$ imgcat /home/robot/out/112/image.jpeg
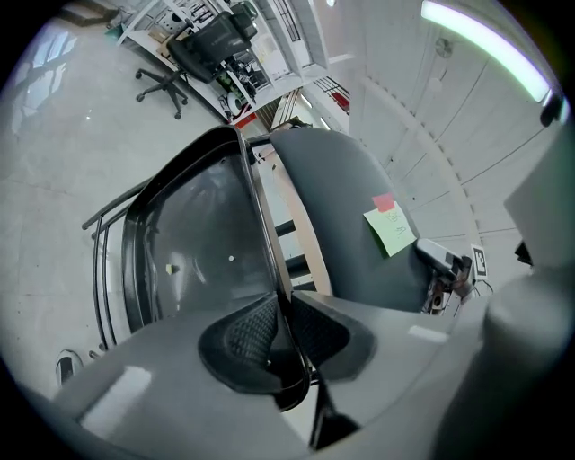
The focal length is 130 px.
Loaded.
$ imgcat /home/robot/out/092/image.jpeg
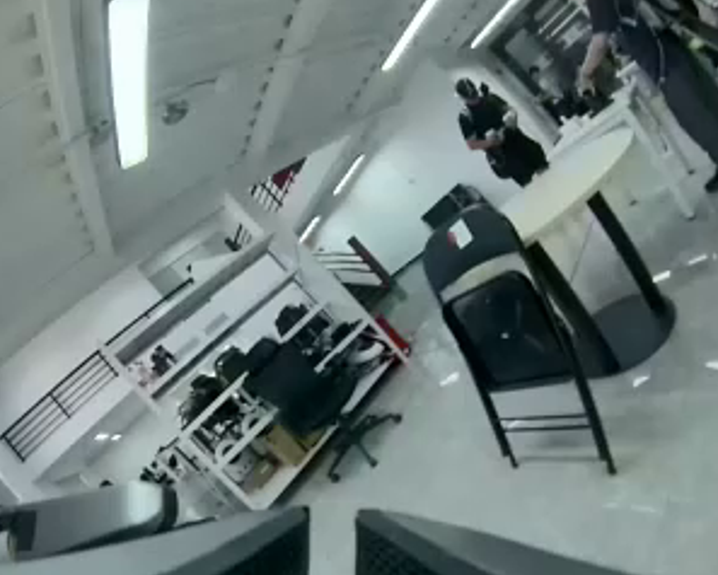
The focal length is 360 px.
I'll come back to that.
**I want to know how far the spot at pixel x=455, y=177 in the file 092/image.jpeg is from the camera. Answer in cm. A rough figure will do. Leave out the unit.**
566

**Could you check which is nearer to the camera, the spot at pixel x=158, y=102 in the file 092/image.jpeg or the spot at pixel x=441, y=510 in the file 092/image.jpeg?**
spot at pixel x=441, y=510 in the file 092/image.jpeg

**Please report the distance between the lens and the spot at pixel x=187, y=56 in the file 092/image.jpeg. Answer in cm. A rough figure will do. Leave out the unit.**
222

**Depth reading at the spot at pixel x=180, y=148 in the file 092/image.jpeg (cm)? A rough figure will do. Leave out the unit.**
303

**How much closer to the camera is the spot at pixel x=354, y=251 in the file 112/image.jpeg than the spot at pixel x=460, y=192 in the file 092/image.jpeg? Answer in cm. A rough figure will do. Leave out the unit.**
547

